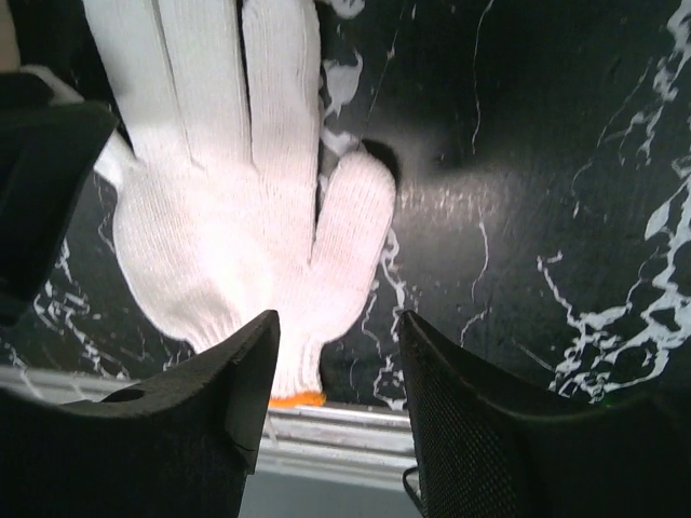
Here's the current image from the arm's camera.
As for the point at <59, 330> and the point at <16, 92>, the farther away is the point at <59, 330>.
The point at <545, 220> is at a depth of 0.18 m.
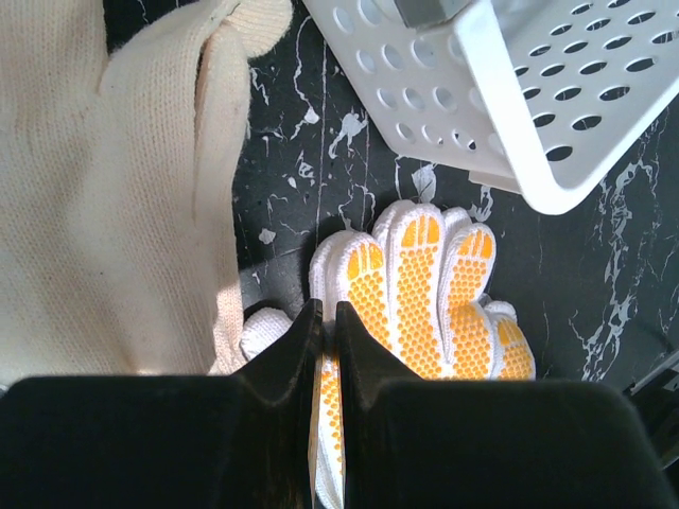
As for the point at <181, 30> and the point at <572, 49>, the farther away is the point at <572, 49>.
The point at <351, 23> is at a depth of 0.13 m.
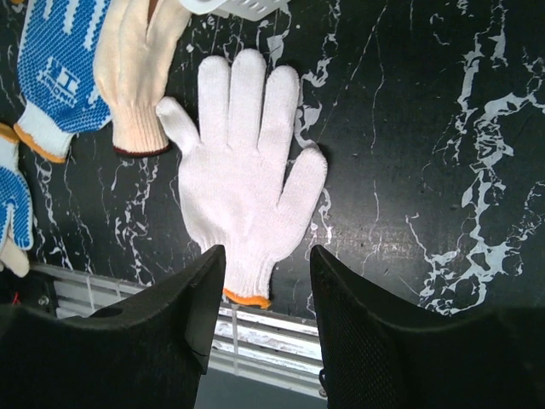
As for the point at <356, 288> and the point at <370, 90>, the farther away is the point at <370, 90>.
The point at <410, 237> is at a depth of 0.28 m.
